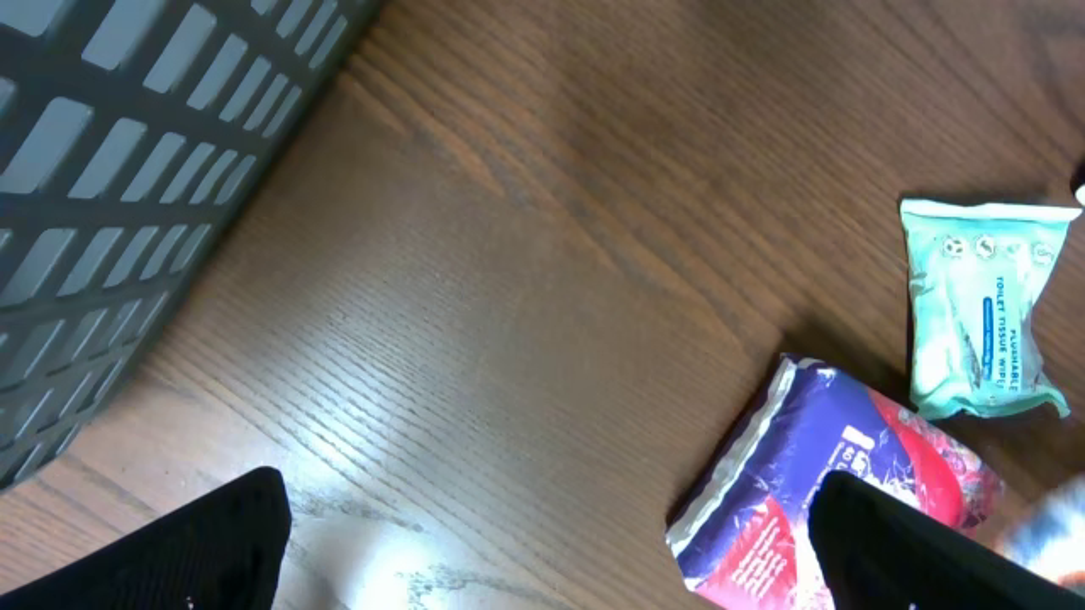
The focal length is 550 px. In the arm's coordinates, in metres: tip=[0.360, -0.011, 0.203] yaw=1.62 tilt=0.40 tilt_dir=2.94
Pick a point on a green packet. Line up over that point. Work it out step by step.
Green packet: pixel (985, 248)
Spot straight below the gripper: (503, 340)
Offset right in the image ≈ 0.265 m
Offset up in the image ≈ 0.054 m
Image right, in the arm's axes = (cos(yaw), sin(yaw)) = (cos(1.62), sin(1.62)) = (-0.049, 0.999)
Image up, in the arm's axes = (-sin(yaw), cos(yaw)) = (-0.999, -0.049)
Move = offset right * image right + offset up * image up = 0.265 * (-0.049, 0.999) + 0.054 * (-0.999, -0.049) = (-0.067, 0.262) m
Goal = tip + move = (0.360, -0.011) + (-0.067, 0.262) = (0.293, 0.251) m
Distance to move = sqrt((-0.067)^2 + 0.262^2) = 0.270 m
Lined up before moving (within 0.02 m)? 0.270 >= 0.02, so no
